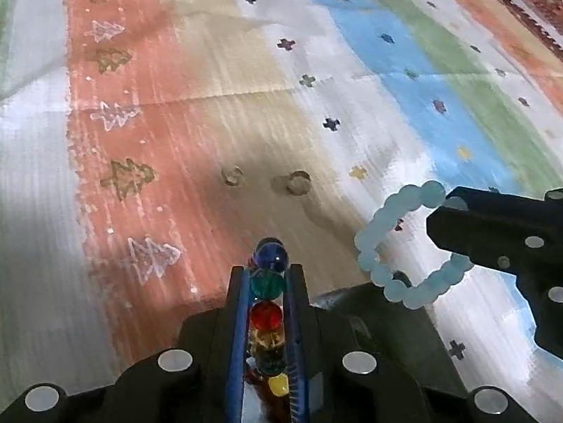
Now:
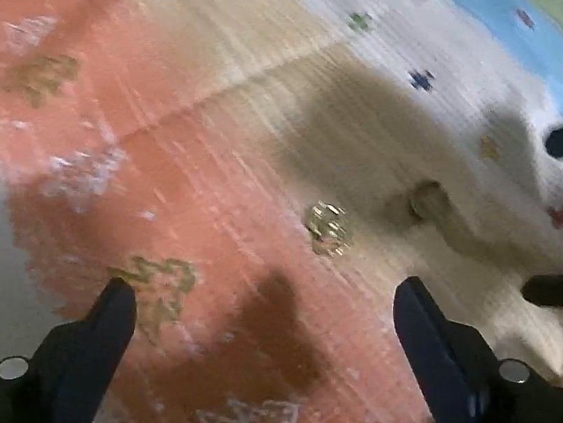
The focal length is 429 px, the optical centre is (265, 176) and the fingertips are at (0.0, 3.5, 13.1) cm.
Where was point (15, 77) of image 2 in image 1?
[93, 54]
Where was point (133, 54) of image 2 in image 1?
[164, 63]
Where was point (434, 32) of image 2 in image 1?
[355, 98]
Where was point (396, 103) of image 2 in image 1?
[305, 131]
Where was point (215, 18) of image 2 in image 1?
[218, 57]
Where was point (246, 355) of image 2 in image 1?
[164, 219]
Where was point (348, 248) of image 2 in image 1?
[242, 192]
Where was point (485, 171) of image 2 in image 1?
[349, 183]
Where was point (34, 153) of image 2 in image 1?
[91, 96]
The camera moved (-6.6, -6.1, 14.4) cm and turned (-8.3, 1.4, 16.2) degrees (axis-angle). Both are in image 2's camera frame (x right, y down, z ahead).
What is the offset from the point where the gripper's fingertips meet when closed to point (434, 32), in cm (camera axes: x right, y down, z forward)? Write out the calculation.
Same point in image 1: (355, 98)
Lens distortion: too large to triangulate
Estimated depth ≈ 26.2 cm
Right of the camera ≈ 11.4 cm
Down from the camera ≈ -9.7 cm
Offset = (right, down, depth) - fingertips = (11.4, -9.7, 26.2) - (0.0, 3.5, 13.1) = (11.4, -13.2, 13.1) cm
Between the fingers? no
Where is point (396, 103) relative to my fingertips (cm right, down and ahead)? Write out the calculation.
Same point in image 1: (305, 131)
Lens distortion: small
With the camera's turn undone = (305, 131) rotated by (8.3, -1.4, -16.2) degrees = (272, 59)
Disparity in x = 272 - 396 = -124 px
Pixels from centre = 272 - 265 = 7 px
Depth = (focal length · move right - pixels from centre · move ahead) / disparity = (429 · (-6.6) - 7 · 14.4) / (-124) = (-2831.4 - 100.8) / (-124) = -2932.2 / (-124) = 23.6 cm
Right of the camera ≈ 7.5 cm
Down from the camera ≈ -4.2 cm
Offset = (right, down, depth) - fingertips = (7.5, -4.2, 23.6) - (0.0, 3.5, 13.1) = (7.5, -7.7, 10.5) cm
Between the fingers? no
